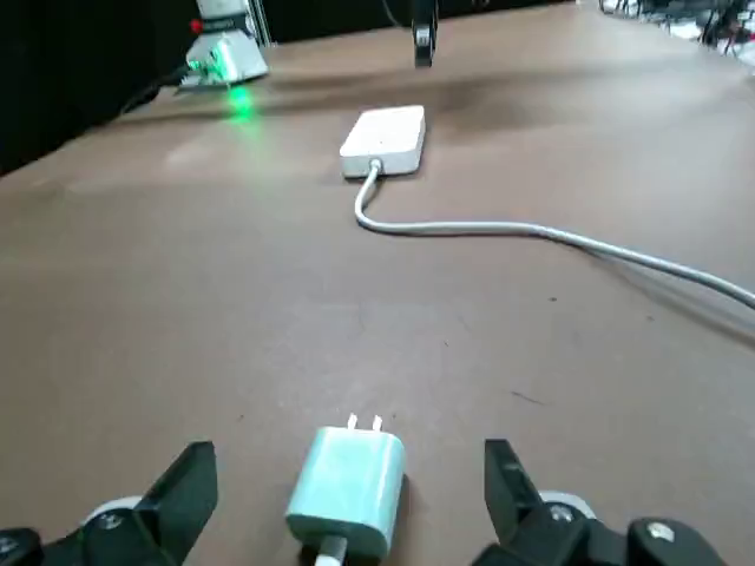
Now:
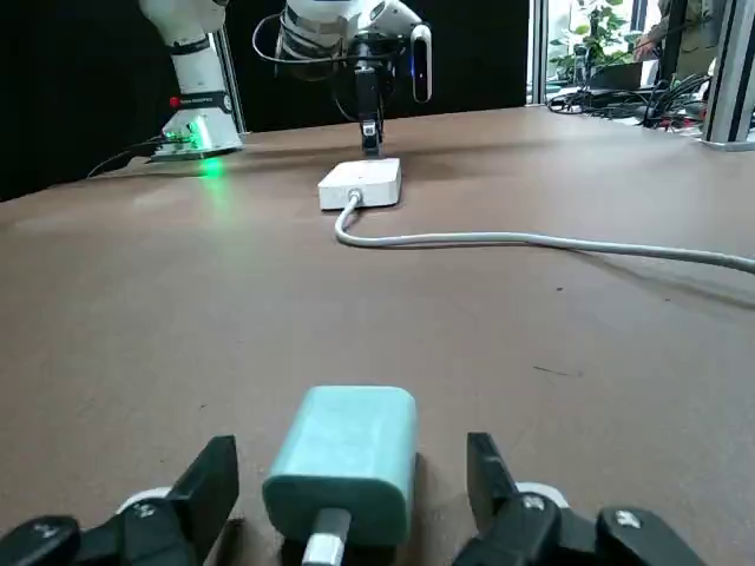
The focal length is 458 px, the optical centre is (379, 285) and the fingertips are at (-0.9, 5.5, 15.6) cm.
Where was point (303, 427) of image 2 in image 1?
[313, 471]
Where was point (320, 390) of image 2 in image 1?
[327, 433]
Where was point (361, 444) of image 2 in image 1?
[356, 490]
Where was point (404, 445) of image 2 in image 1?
[389, 490]
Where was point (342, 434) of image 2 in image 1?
[342, 480]
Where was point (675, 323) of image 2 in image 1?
[654, 350]
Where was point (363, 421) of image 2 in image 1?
[359, 469]
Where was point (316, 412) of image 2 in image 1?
[324, 456]
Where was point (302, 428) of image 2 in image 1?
[312, 472]
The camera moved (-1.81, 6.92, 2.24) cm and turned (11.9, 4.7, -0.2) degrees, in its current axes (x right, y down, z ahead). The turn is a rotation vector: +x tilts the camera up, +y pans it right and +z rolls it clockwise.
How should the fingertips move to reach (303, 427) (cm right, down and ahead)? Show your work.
Same point in image 1: (313, 471)
Lens distortion: small
With the camera's turn undone = (313, 471) rotated by (-11.9, -4.7, 0.2) degrees = (263, 598)
Disparity in y = 598 - 427 = 171 px
Pixels from centre = 598 - 285 = 313 px
Depth = (focal length * move down - pixels from centre * move ahead) / disparity = (458 * 6.92 - 313 * 2.24) / 171 = (3169.36 - 701.12) / 171 = 2468.24 / 171 = 14.4 cm
Right of the camera = (x - centre x) * depth / focal length = (303 - 379) * 14.4 / 458 = -2.4 cm
Down from the camera = (y - centre y) * depth / focal length = (427 - 285) * 14.4 / 458 = 4.5 cm
Offset = (right, down, depth) - fingertips = (-2.4, 4.5, 14.4) - (-0.9, 5.5, 15.6) = (-1.5, -1.0, -1.2) cm
Between the fingers? maybe
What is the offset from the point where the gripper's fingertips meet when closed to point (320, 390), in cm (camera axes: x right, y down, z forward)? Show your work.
Same point in image 1: (327, 433)
Lens distortion: small
With the camera's turn undone = (327, 433) rotated by (-11.9, -4.7, 0.2) degrees = (281, 550)
Disparity in y = 550 - 390 = 160 px
Pixels from centre = 550 - 285 = 265 px
Depth = (focal length * move down - pixels from centre * move ahead) / disparity = (458 * 6.92 - 265 * 2.24) / 160 = (3169.36 - 593.6) / 160 = 2575.76 / 160 = 16.1 cm
Right of the camera = (x - centre x) * depth / focal length = (320 - 379) * 16.1 / 458 = -2.1 cm
Down from the camera = (y - centre y) * depth / focal length = (390 - 285) * 16.1 / 458 = 3.7 cm
Offset = (right, down, depth) - fingertips = (-2.1, 3.7, 16.1) - (-0.9, 5.5, 15.6) = (-1.2, -1.8, 0.5) cm
Between the fingers? maybe
